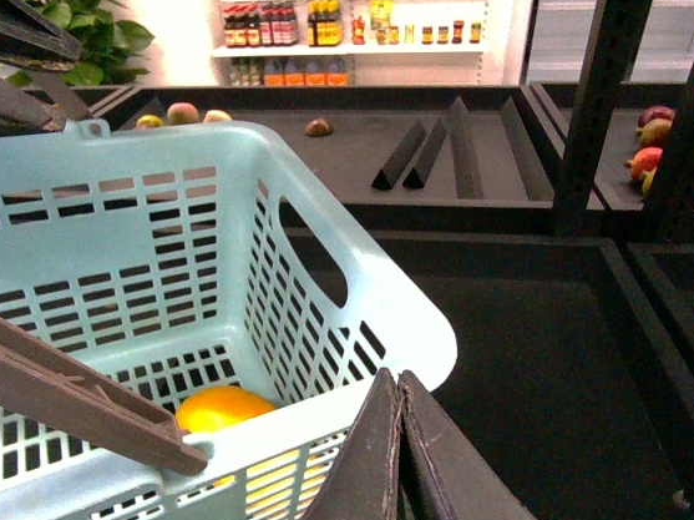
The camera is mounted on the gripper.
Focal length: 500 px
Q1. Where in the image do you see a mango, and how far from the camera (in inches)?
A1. [223, 409], 13.1 inches

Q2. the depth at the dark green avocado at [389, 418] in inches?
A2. I can't tell, because I don't see any dark green avocado.

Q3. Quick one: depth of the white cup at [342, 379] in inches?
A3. I can't find the white cup in this picture.

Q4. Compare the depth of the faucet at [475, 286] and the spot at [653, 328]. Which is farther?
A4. I don't see any faucet in this image.

